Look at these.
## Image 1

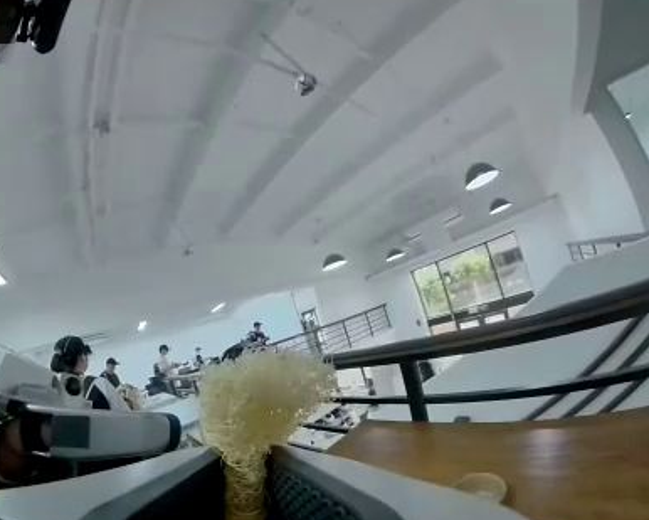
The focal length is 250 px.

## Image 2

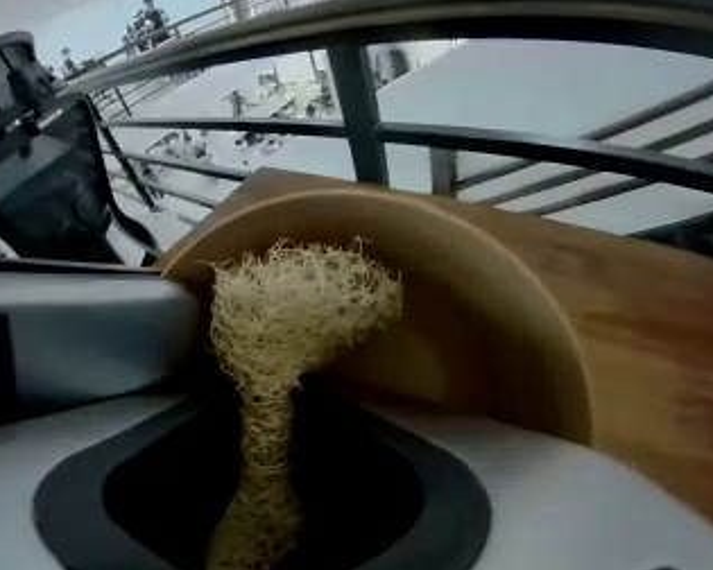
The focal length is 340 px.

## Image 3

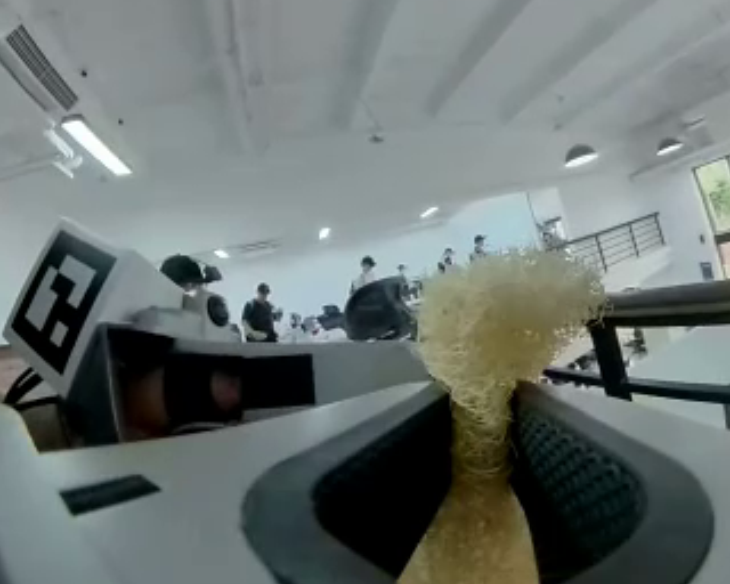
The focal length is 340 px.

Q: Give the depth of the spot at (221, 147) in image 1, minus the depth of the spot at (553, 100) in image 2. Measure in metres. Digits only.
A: 1.6
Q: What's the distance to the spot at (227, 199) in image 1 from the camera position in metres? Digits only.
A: 4.4
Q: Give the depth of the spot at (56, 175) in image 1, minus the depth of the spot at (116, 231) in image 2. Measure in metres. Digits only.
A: 1.0
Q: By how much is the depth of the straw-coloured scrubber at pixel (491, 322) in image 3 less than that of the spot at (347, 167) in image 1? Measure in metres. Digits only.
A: 4.9
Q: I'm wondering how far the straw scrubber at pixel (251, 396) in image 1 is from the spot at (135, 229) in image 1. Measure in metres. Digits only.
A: 4.6
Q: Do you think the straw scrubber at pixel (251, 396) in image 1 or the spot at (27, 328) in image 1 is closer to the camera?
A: straw scrubber at pixel (251, 396) in image 1
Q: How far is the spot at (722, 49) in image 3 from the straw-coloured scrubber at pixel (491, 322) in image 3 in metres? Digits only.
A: 6.3
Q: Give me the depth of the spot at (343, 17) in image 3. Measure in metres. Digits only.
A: 2.7
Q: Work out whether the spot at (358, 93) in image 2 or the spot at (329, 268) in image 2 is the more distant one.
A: spot at (358, 93) in image 2
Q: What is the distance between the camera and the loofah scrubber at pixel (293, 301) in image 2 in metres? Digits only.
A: 0.1
